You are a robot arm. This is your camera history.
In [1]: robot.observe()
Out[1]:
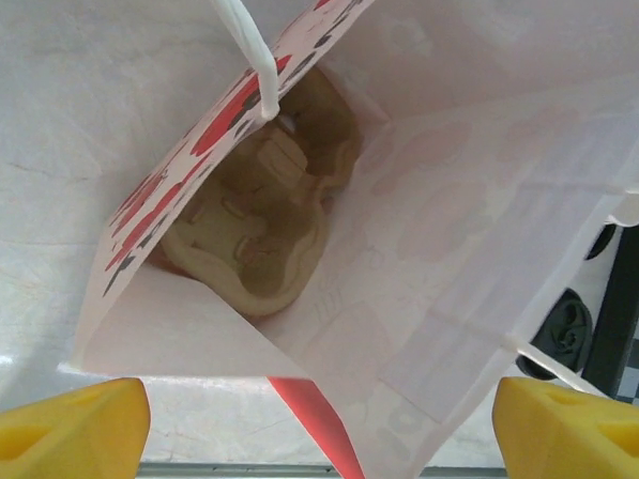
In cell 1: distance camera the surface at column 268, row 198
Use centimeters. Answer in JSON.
{"result_cm": 29.3}

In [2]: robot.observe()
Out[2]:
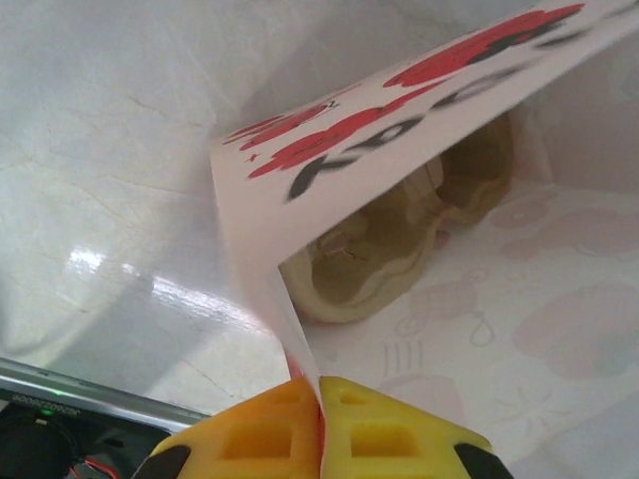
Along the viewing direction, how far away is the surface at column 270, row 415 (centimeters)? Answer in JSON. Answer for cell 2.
{"result_cm": 7.2}

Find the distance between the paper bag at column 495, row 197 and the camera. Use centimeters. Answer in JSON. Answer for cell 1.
{"result_cm": 21.7}

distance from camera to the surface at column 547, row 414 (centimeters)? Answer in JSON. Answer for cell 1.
{"result_cm": 7.3}

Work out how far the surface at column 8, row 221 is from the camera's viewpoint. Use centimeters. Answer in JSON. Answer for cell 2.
{"result_cm": 28.1}

